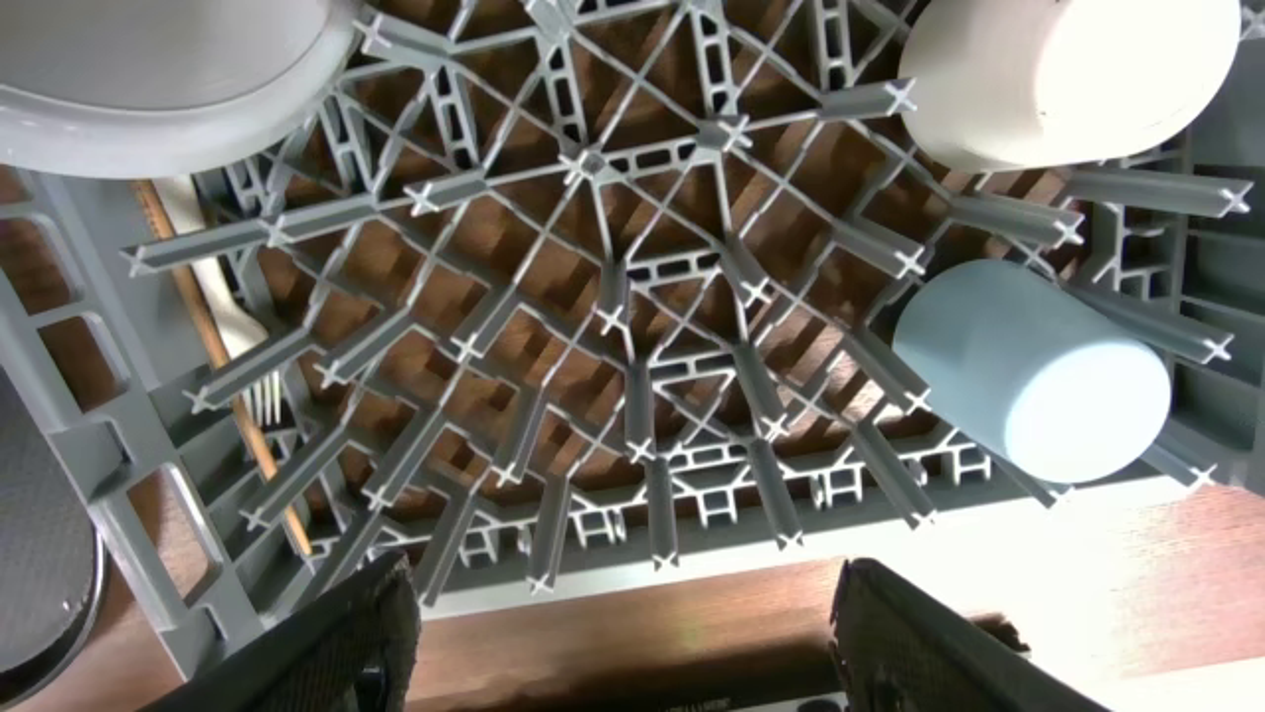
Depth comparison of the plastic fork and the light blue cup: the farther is the plastic fork.
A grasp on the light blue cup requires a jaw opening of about 67 mm.
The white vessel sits 190 mm from the camera.
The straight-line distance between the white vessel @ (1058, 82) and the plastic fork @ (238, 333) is 351 mm.
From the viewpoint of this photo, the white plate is 185 mm away.
